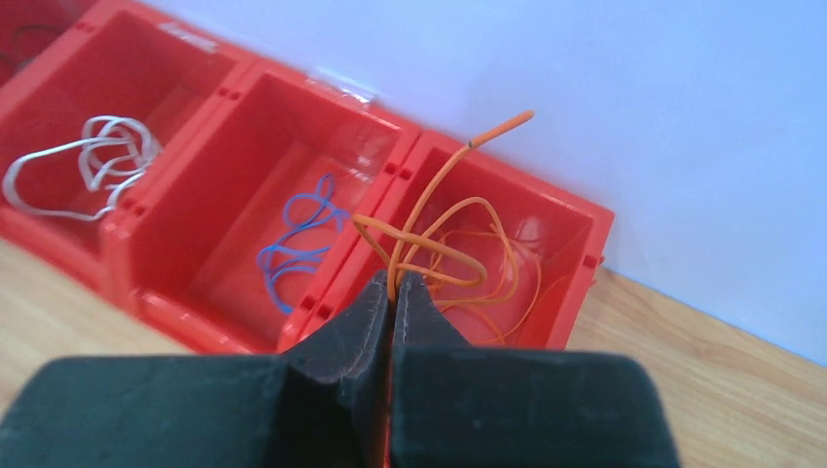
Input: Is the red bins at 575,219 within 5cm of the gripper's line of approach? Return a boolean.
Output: False
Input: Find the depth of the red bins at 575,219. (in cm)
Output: Seen from the camera, the red bins at 575,219 lie at a depth of 23.6cm.
